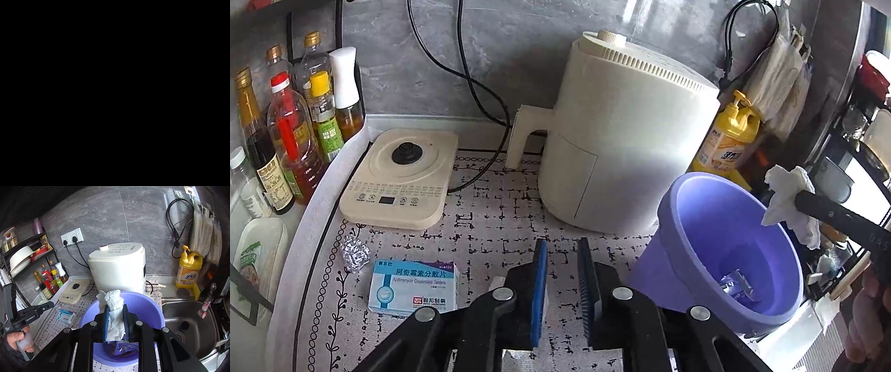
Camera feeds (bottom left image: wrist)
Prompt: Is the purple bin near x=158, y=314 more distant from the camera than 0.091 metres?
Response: Yes

